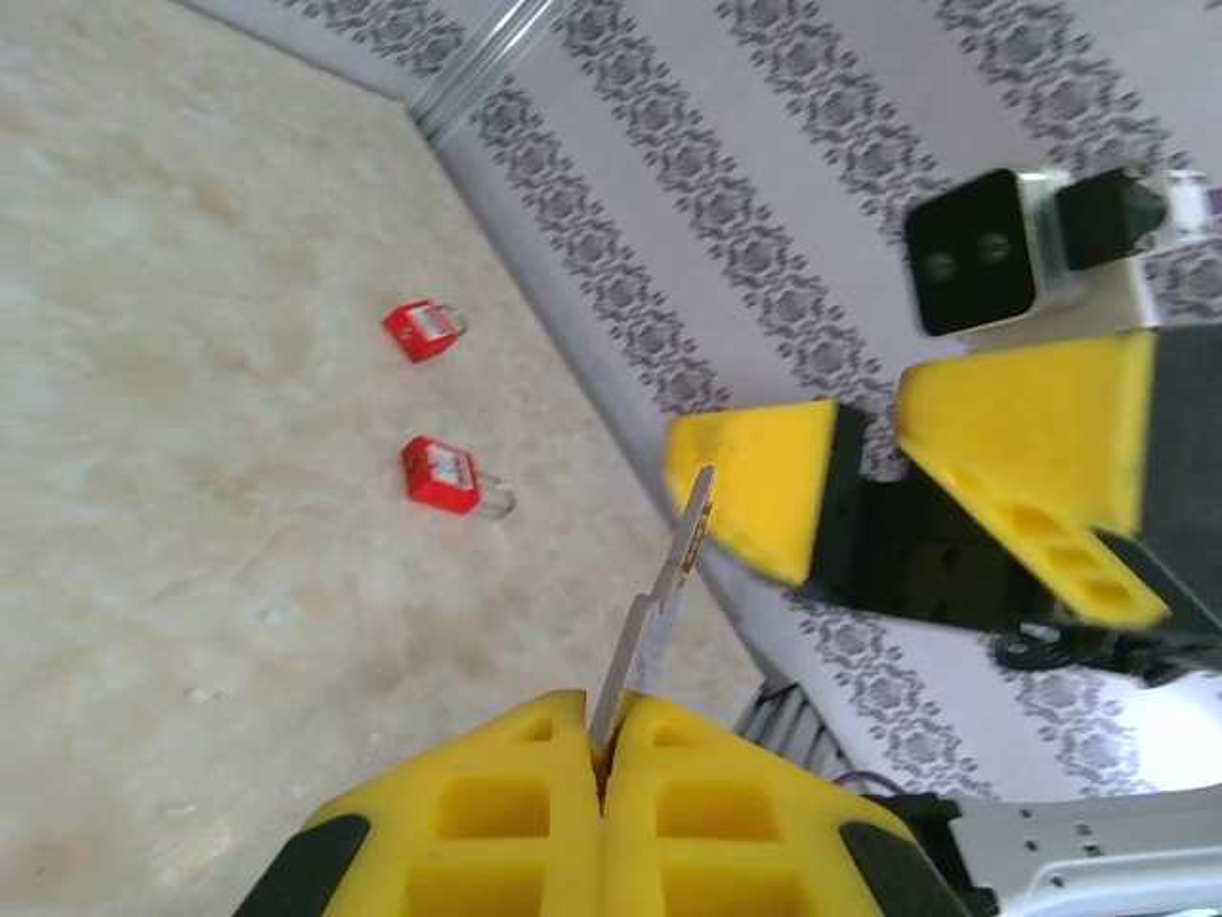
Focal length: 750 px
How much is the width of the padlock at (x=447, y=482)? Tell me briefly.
Close to 43 mm.
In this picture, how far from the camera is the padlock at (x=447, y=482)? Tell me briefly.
Roughly 466 mm.
